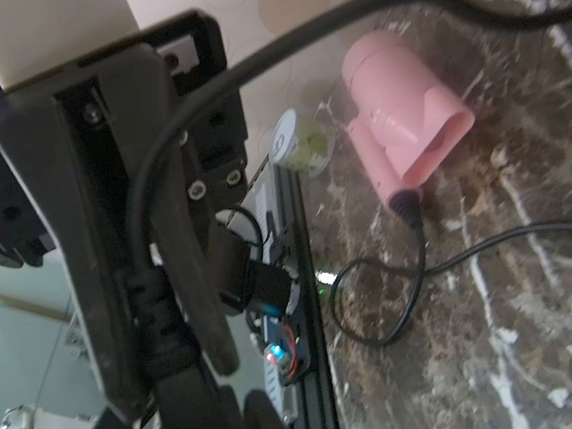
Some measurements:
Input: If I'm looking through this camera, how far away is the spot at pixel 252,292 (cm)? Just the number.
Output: 48
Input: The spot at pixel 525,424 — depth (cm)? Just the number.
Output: 27
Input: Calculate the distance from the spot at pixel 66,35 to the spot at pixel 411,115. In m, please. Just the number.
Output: 0.29
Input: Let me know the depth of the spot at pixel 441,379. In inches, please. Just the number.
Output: 13
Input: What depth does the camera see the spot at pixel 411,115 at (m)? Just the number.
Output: 0.35
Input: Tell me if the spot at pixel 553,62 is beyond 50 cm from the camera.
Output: No
